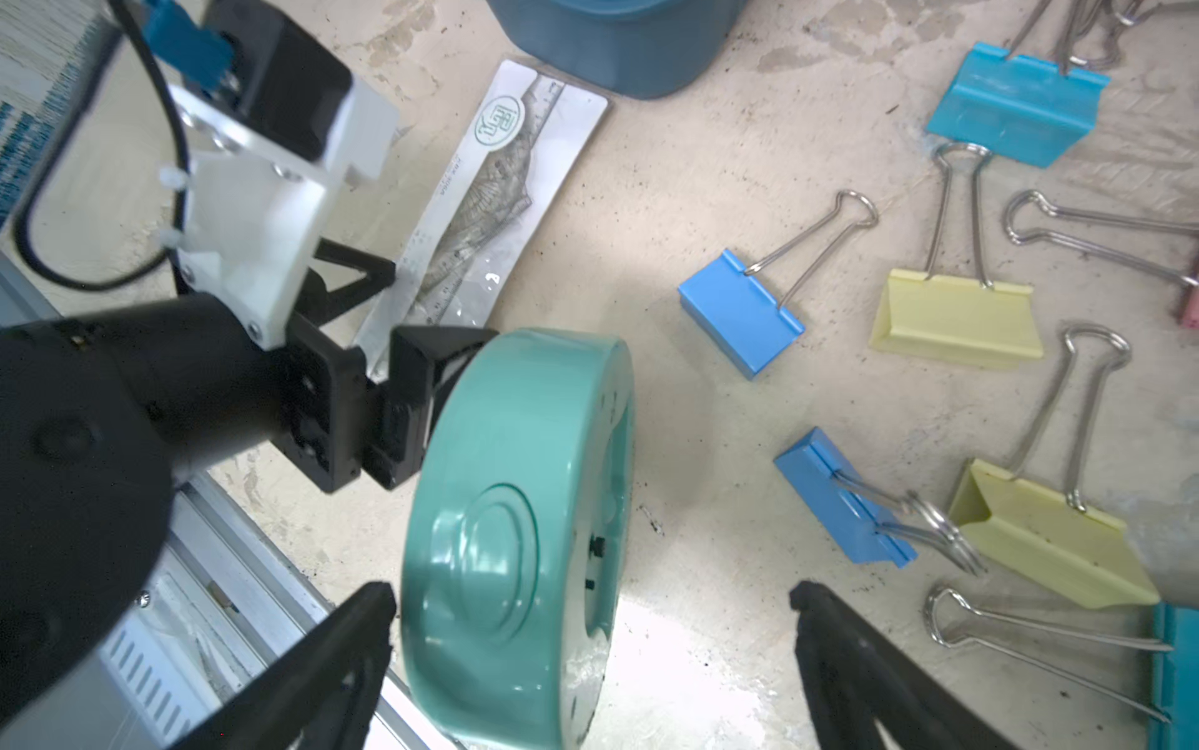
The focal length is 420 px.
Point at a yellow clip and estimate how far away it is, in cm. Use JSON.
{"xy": [951, 319], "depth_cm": 17.0}
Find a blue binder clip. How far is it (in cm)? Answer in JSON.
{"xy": [751, 324], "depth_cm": 19.0}
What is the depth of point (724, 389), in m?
0.21
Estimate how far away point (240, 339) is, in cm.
14.5
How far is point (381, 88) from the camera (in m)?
0.29
